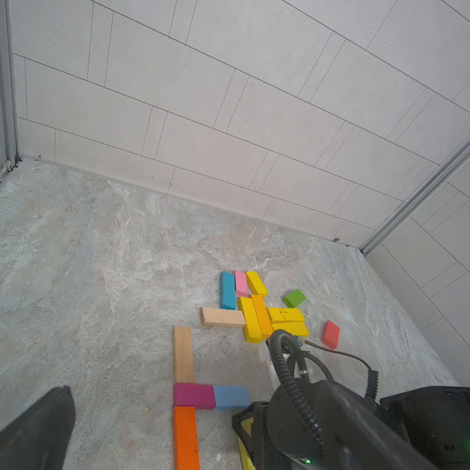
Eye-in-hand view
**Question:** Sideways adjustment for the long yellow block at (252, 333)? Answer in millimetres. Leave out the unit. Use signs: + is right.
**Answer:** +104

**Question:** Sideways adjustment for the orange block at (185, 416)? Answer in millimetres. Leave out the unit. Use signs: + is right.
**Answer:** -15

**Question:** Sideways adjustment for the long plain wooden block at (182, 331)? Answer in millimetres. Leave out the unit. Positive means right.
**Answer:** -23

**Question:** Estimate the camera's range to the long yellow block at (252, 333). Answer in millimetres. Leave out the unit.
**Answer:** 484

**Question:** Find the distance between the magenta block at (195, 395) and the camera. Answer in millimetres. Leave out the unit.
**Answer:** 373

**Question:** Which direction, up or down in its own view, must the hand go to point right at the magenta block at (195, 395)?
**Answer:** down

**Question:** Do the fingers need to come up or go down in the wrist cam's view to aim at the orange block at (185, 416)?
**Answer:** down

